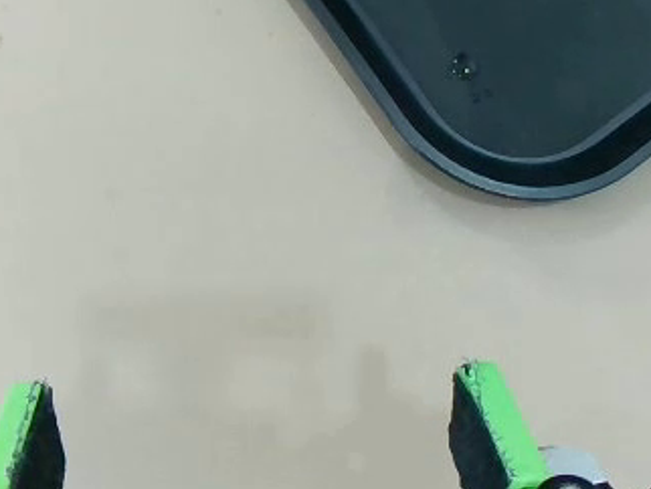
The surface at (x=75, y=13) is at a depth of 256 millimeters.
Looking through the camera, the surface at (x=429, y=25) is about 246 millimeters away.
The vector from the surface at (x=65, y=267) to the surface at (x=294, y=397) has a length of 94 millimeters.
The distance from the camera to the surface at (x=65, y=267) is 253 millimeters.
The direct distance between the surface at (x=451, y=203) and the surface at (x=75, y=13) works out to 156 millimeters.
The surface at (x=358, y=63) appears at a camera distance of 243 millimeters.
Measured from the camera, the surface at (x=41, y=354) is 252 millimeters away.
